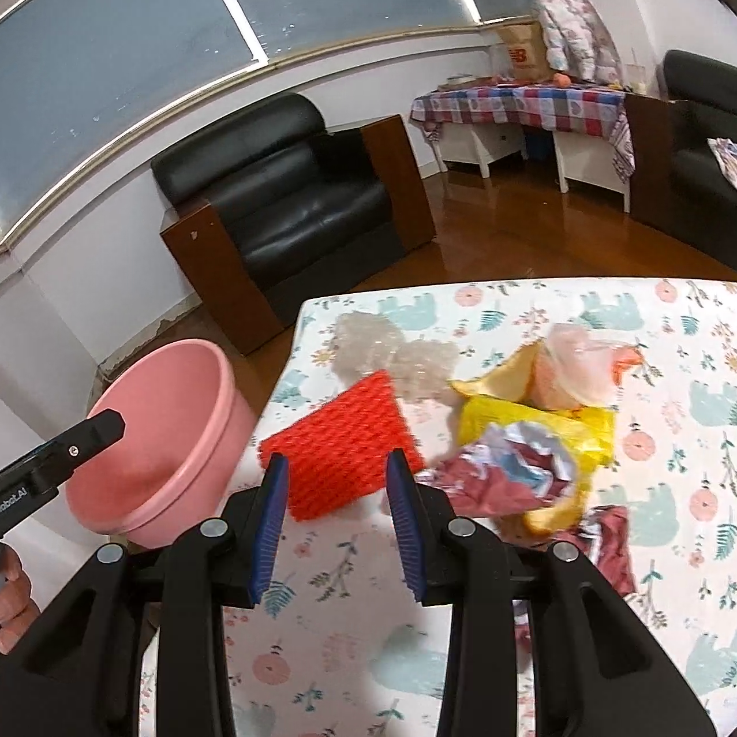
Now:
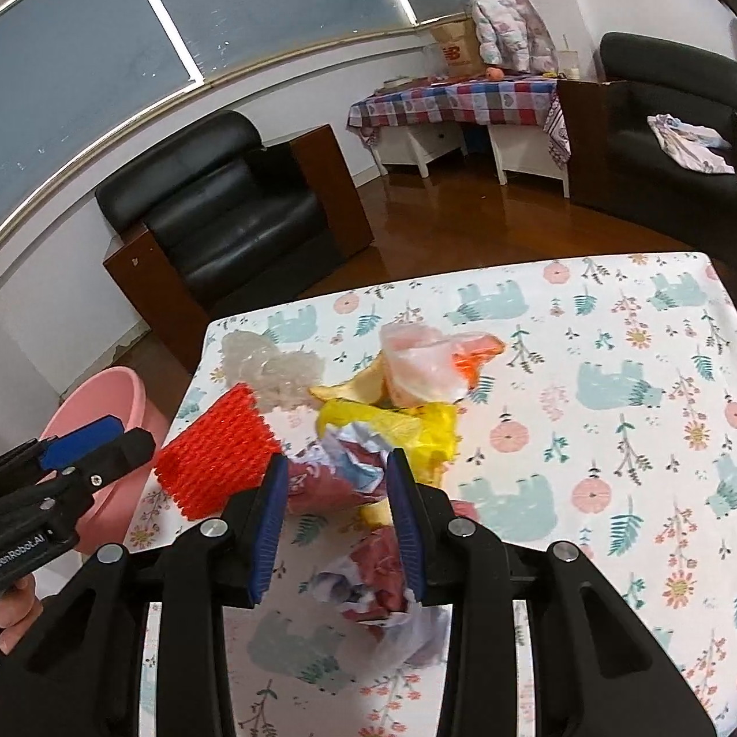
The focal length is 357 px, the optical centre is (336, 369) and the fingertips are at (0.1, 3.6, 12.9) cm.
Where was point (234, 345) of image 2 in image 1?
[356, 327]
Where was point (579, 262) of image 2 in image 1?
[683, 284]
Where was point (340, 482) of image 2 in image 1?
[517, 486]
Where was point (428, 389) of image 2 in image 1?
[589, 393]
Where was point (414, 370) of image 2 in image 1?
[580, 372]
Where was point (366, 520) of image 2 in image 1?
[531, 527]
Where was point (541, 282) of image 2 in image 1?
[654, 299]
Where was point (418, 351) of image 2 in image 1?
[585, 353]
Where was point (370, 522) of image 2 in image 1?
[536, 529]
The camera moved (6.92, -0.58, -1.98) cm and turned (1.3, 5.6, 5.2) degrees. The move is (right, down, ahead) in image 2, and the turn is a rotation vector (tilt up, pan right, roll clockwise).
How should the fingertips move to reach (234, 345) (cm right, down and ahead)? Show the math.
Same point in image 1: (356, 327)
Lens distortion: small
Corrected for the turn = (356, 327) rotated by (-1.3, -5.6, -5.2) degrees = (318, 335)
Disparity in x = 318 − 234 = 84 px
Pixels from centre = 318 − 336 = -18 px
Depth = (focal length × move right − pixels from centre × move ahead) ÷ disparity = (357 × 6.92 − (-18) × (-1.98)) ÷ 84 = (2470.44 − 35.64) ÷ 84 = 2434.8 ÷ 84 = 29.0 cm
Right of the camera ≈ -8.6 cm
Down from the camera ≈ -2.0 cm
From the fingertips = (right, down, depth) − fingertips = (-8.6, -2.0, 29.0) − (0.1, 3.6, 12.9) = (-8.7, -5.6, 16.1) cm
Between the fingers? no
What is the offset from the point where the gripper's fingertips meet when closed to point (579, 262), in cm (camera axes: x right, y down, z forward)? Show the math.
Same point in image 1: (683, 284)
Lens distortion: too large to triangulate
Depth by eye ≈ 23.5 cm
Right of the camera ≈ 20.1 cm
Down from the camera ≈ -8.8 cm
From the fingertips = (right, down, depth) − fingertips = (20.1, -8.8, 23.5) − (0.1, 3.6, 12.9) = (20.0, -12.4, 10.6) cm
Between the fingers? no
